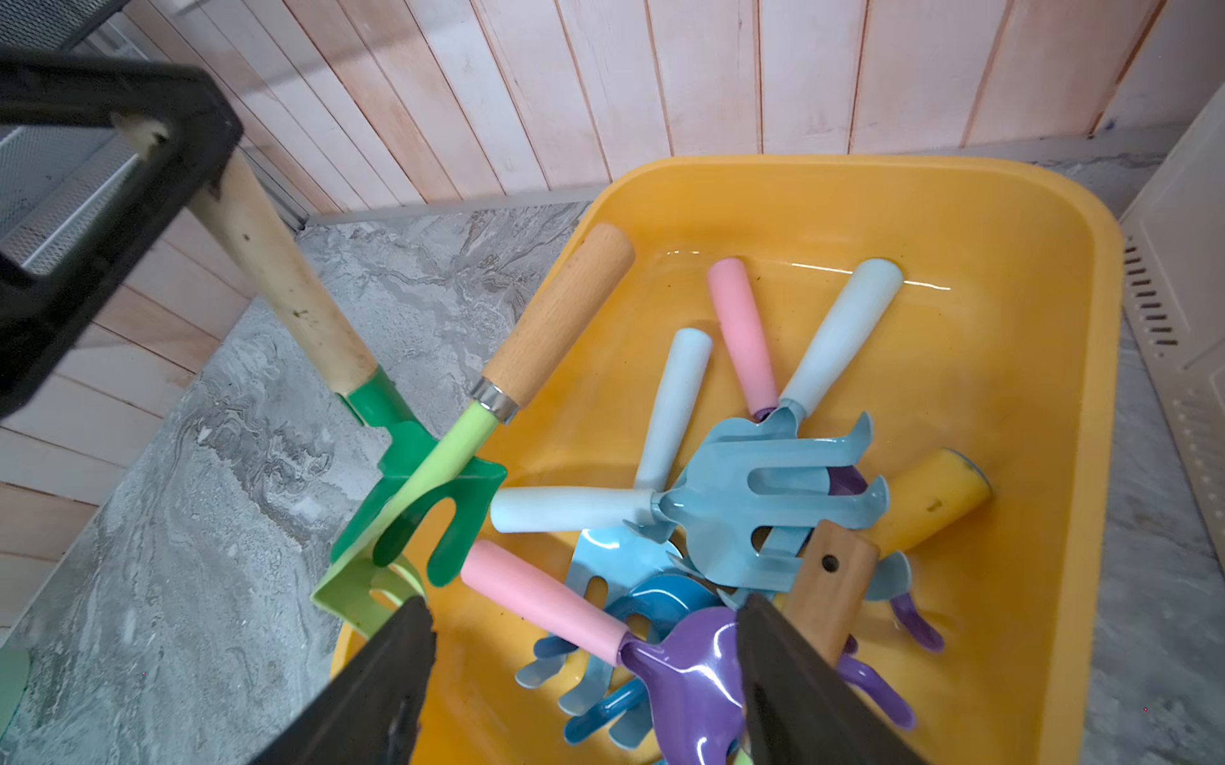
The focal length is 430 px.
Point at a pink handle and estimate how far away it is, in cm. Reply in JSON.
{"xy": [499, 575], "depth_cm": 23.5}
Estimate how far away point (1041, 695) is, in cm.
12.0
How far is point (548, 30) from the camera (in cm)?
36.1
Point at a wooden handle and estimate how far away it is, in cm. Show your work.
Pixel: (568, 301)
Endpoints: (502, 390), (620, 231)
Size in pixels = √((620 − 502)² + (390 − 231)²) = 198 px
Physical size ≈ 6.1 cm
Distance from the camera = focal length × physical size ÷ size in pixels = 430 × 6.1 ÷ 198 = 13.2 cm
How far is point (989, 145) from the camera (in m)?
0.303
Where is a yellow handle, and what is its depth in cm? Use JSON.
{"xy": [231, 205], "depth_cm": 10.9}
